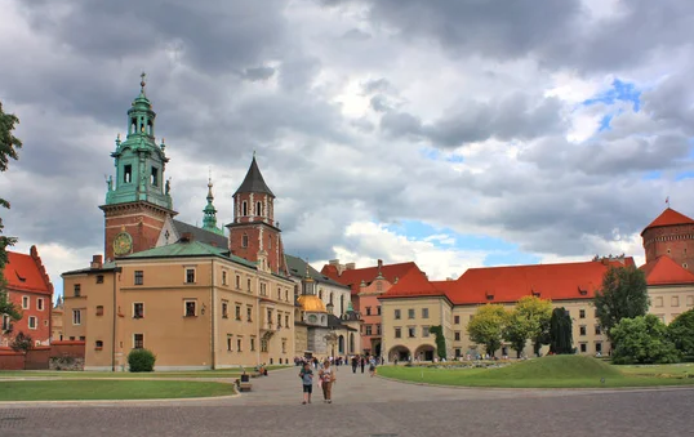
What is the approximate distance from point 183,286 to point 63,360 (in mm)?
11472

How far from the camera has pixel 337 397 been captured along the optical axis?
31.1 metres

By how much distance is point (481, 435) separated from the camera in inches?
637

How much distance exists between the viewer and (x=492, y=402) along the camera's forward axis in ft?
82.8

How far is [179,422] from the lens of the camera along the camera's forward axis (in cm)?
2024

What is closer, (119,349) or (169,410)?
(169,410)

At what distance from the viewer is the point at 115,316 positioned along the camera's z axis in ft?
208

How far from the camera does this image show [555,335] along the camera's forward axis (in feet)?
151

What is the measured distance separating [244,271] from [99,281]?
47.0ft

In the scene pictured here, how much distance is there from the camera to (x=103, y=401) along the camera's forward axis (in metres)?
26.4

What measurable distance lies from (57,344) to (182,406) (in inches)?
1535

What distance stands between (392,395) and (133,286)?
3968cm

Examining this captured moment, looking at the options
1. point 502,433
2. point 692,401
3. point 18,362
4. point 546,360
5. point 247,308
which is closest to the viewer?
point 502,433

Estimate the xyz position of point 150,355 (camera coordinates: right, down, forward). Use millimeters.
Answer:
(-14600, 10150, 54350)

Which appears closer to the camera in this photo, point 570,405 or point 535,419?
point 535,419

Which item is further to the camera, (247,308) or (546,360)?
(247,308)

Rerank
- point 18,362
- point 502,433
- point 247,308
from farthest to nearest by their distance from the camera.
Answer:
point 247,308
point 18,362
point 502,433

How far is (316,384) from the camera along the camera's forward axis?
140ft

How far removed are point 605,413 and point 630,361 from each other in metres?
44.7

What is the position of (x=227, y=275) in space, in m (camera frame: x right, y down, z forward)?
(-11.14, 5.30, 68.37)

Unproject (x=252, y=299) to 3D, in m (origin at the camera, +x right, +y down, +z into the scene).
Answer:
(-9.71, 8.33, 74.98)

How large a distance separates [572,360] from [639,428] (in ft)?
77.1

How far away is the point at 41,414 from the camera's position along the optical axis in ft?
74.6
